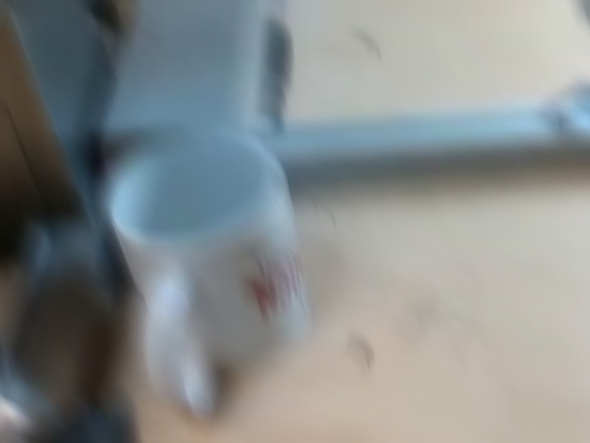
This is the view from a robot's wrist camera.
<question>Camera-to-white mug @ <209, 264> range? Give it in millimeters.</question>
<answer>about 412 mm</answer>
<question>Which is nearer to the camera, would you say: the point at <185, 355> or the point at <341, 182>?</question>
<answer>the point at <185, 355></answer>
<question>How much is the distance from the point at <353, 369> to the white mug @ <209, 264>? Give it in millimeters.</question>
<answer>about 98 mm</answer>
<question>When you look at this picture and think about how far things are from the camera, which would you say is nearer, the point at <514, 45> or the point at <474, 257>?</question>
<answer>the point at <474, 257></answer>
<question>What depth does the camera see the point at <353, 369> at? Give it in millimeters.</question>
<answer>about 461 mm</answer>
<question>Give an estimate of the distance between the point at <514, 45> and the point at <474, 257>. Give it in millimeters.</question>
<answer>about 220 mm</answer>
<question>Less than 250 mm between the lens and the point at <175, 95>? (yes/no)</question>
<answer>no</answer>
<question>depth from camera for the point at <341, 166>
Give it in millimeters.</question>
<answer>about 559 mm</answer>
